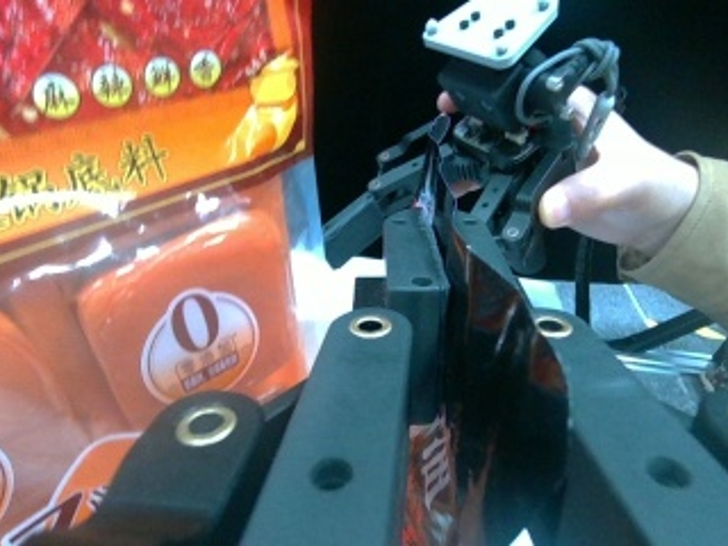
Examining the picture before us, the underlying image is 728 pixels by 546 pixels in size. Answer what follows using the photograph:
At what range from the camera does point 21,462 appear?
122mm

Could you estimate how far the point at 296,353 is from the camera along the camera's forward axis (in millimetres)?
180

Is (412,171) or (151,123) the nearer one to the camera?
(151,123)

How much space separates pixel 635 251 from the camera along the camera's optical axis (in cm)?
31.0

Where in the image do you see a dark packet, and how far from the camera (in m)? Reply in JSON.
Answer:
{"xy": [485, 376], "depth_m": 0.081}

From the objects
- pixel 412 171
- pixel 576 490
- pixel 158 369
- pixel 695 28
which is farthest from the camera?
pixel 695 28

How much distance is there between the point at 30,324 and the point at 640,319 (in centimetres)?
158.0

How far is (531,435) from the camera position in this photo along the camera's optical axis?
0.067m

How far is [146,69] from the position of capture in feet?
0.392

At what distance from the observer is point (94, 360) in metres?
0.128

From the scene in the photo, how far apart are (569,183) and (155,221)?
0.189 meters

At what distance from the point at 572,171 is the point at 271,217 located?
162 mm

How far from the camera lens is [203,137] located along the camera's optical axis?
13.3cm

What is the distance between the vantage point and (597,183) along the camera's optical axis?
23.6cm

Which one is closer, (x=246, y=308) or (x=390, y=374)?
(x=390, y=374)

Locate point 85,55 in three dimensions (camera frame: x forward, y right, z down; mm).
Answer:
(110, -60, -47)

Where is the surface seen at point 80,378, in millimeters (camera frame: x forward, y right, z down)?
(127, -70, 26)

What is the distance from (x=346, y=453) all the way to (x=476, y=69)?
0.228 meters
